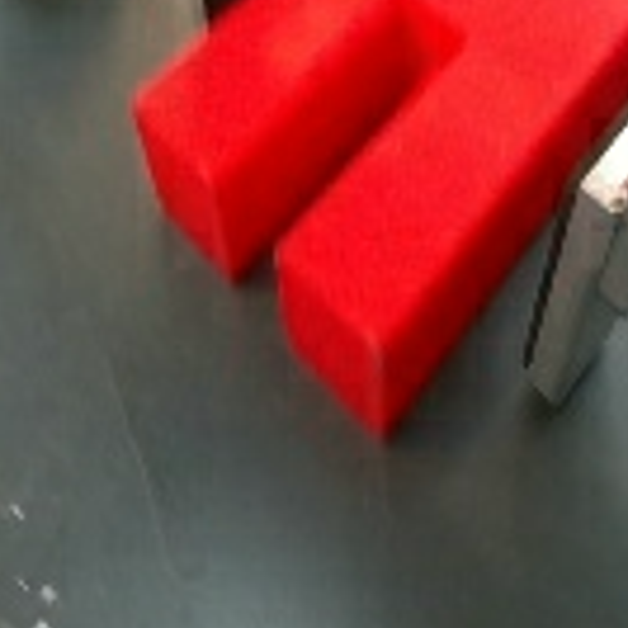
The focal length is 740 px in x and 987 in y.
Operator: distance camera the spot at <162, 247>
(Unit: centimetres) No need to be exact. Don't use digits.
Robot: fifteen centimetres
Operator: How far is the spot at <162, 469> from me, looking through this camera (centimetres)? No need to be exact. Don't use digits.
Robot: thirteen centimetres
Operator: is the camera less than 30 centimetres away from the spot at <129, 521>
Write 1 for yes and 0 for no.
Robot: 1
Operator: From where this photo was taken, how far away is the spot at <384, 285> (centimetres)? No need to be exact. Don't use digits.
Robot: twelve centimetres
